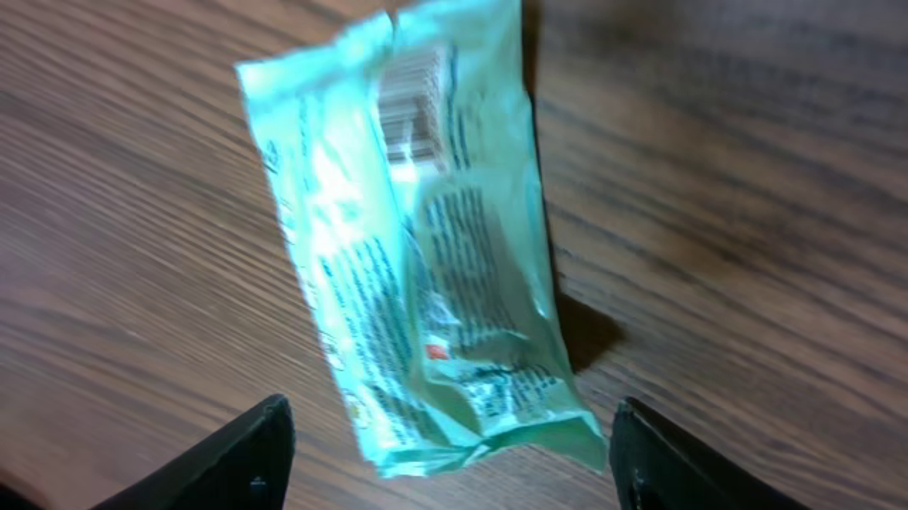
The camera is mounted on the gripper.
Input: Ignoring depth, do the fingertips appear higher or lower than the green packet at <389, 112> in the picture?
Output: lower
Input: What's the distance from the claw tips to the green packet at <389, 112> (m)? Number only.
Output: 0.066
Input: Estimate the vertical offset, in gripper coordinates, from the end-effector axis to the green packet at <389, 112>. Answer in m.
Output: up by 0.058
